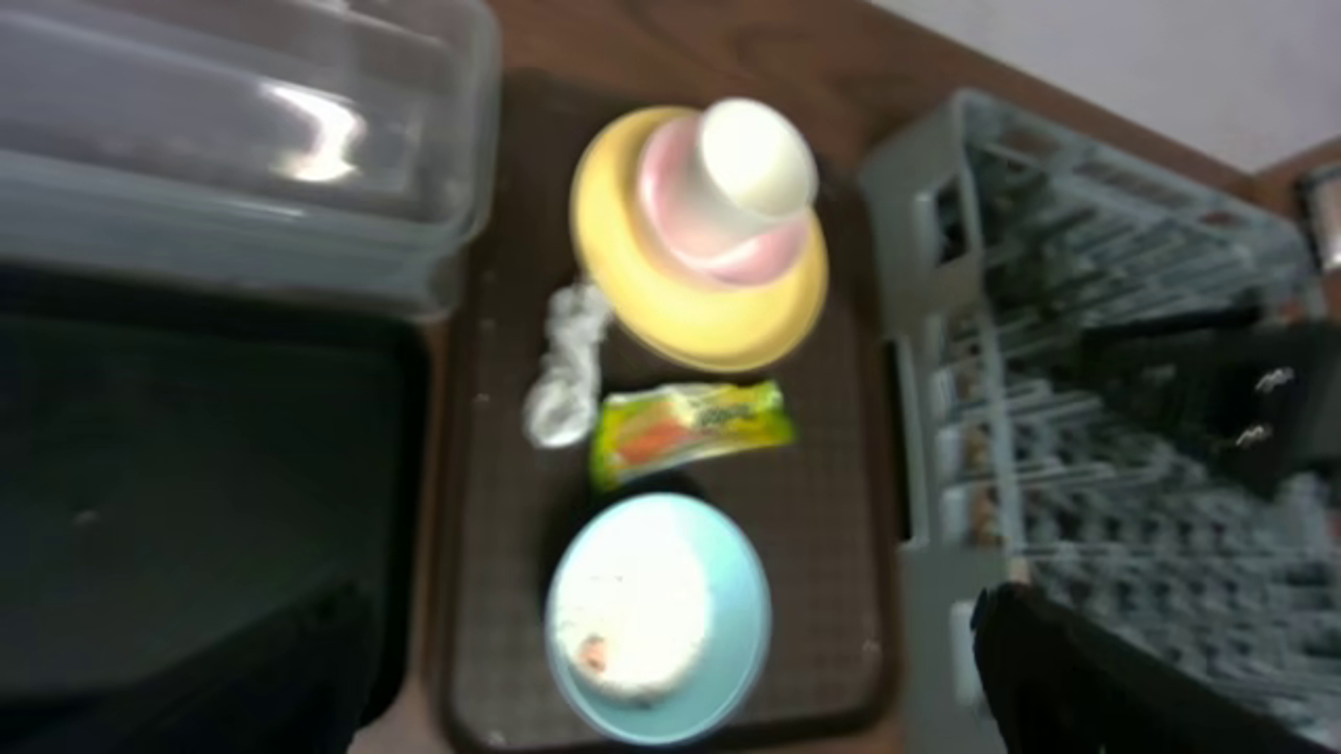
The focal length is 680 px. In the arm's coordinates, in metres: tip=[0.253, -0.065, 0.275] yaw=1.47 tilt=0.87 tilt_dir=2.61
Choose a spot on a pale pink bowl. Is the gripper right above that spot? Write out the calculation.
Pale pink bowl: pixel (757, 262)
Going straight down, the gripper lands at: (419, 603)
Offset right in the image ≈ 0.175 m
Offset up in the image ≈ 0.209 m
Image right, in the arm's axes = (cos(yaw), sin(yaw)) = (cos(1.47), sin(1.47)) = (0.101, 0.995)
Image up, in the arm's axes = (-sin(yaw), cos(yaw)) = (-0.995, 0.101)
Move = offset right · image right + offset up · image up = 0.175 · (0.101, 0.995) + 0.209 · (-0.995, 0.101) = (-0.190, 0.195) m
Goal = tip + move = (0.253, -0.065) + (-0.190, 0.195) = (0.063, 0.130) m
Length of the move = √((-0.190)² + 0.195²) = 0.272 m
Lined up (within 0.02 m)? 0.272 ≥ 0.02, so no
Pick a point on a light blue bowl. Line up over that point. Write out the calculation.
Light blue bowl: pixel (696, 708)
Going straight down, the gripper lands at: (419, 603)
Offset right in the image ≈ 0.143 m
Offset up in the image ≈ -0.052 m
Image right, in the arm's axes = (cos(yaw), sin(yaw)) = (cos(1.47), sin(1.47)) = (0.101, 0.995)
Image up, in the arm's axes = (-sin(yaw), cos(yaw)) = (-0.995, 0.101)
Move = offset right · image right + offset up · image up = 0.143 · (0.101, 0.995) + (-0.052) · (-0.995, 0.101) = (0.066, 0.137) m
Goal = tip + move = (0.253, -0.065) + (0.066, 0.137) = (0.319, 0.072) m
Length of the move = √(0.066² + 0.137²) = 0.152 m
Already lined up (within 0.02 m)? 0.152 ≥ 0.02, so no
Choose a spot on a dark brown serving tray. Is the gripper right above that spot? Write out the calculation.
Dark brown serving tray: pixel (803, 493)
Going straight down, the gripper lands at: (419, 603)
Offset right in the image ≈ 0.237 m
Offset up in the image ≈ 0.072 m
Image right, in the arm's axes = (cos(yaw), sin(yaw)) = (cos(1.47), sin(1.47)) = (0.101, 0.995)
Image up, in the arm's axes = (-sin(yaw), cos(yaw)) = (-0.995, 0.101)
Move = offset right · image right + offset up · image up = 0.237 · (0.101, 0.995) + 0.072 · (-0.995, 0.101) = (-0.048, 0.243) m
Goal = tip + move = (0.253, -0.065) + (-0.048, 0.243) = (0.205, 0.178) m
Length of the move = √((-0.048)² + 0.243²) = 0.248 m
Lined up (within 0.02 m)? 0.248 ≥ 0.02, so no
